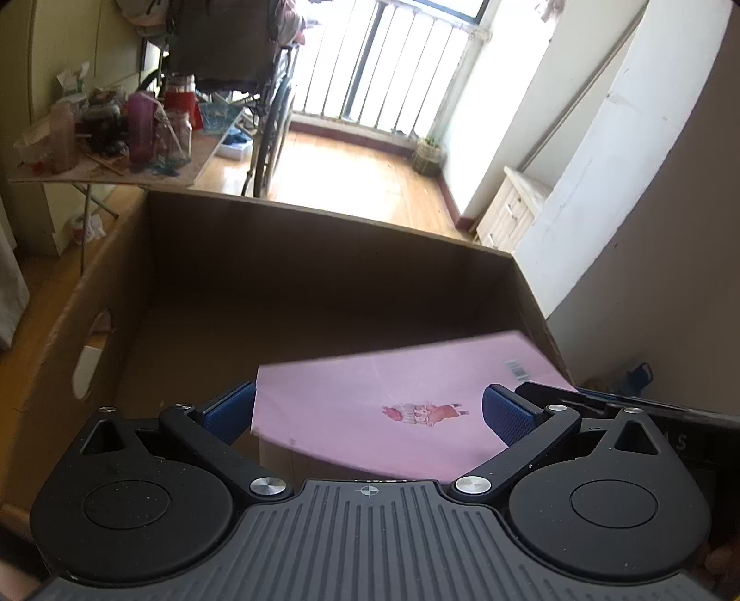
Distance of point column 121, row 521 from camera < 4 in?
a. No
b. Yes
b. Yes
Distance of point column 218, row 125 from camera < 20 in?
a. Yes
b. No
b. No
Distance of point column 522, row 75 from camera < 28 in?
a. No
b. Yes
a. No
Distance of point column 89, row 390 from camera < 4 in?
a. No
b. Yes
a. No
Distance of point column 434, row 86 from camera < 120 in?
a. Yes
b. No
a. Yes
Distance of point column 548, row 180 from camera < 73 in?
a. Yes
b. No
a. Yes
